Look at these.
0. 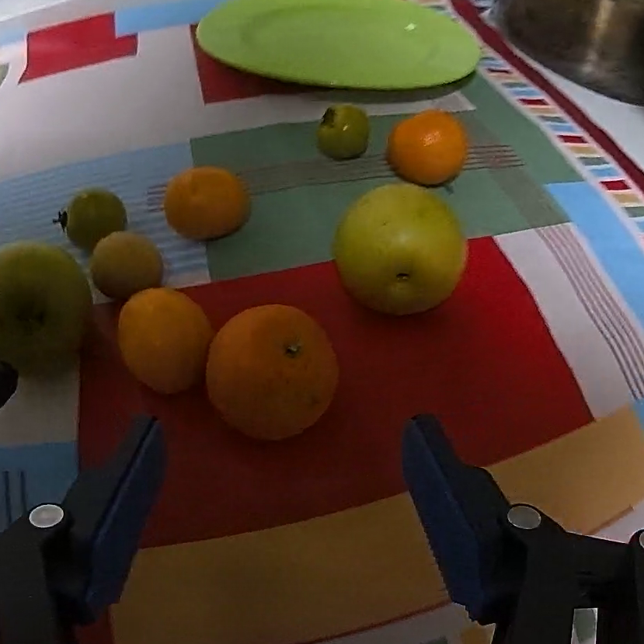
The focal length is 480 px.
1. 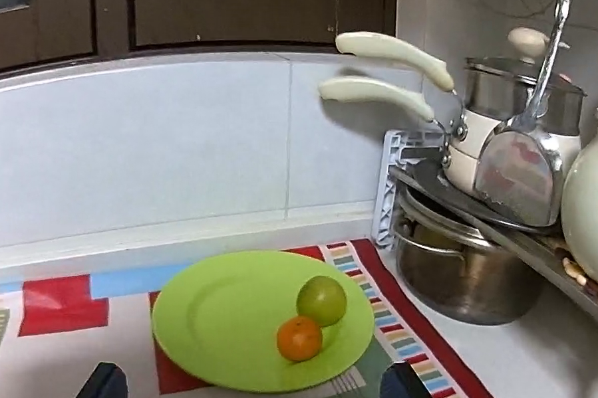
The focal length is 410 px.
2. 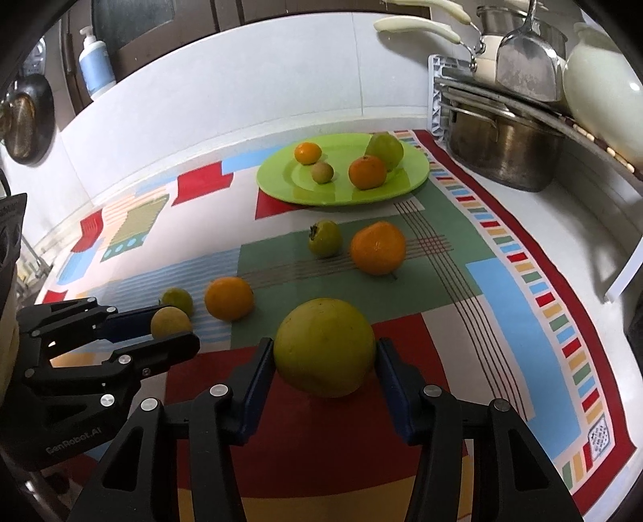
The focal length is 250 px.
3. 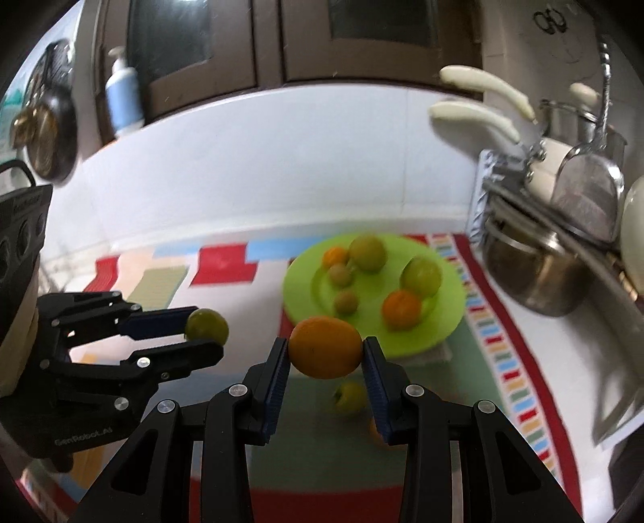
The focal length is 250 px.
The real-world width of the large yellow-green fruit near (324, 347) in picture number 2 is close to 1.8 in.
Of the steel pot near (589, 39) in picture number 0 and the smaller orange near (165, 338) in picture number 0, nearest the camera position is the smaller orange.
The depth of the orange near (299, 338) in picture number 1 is 13.8 in.
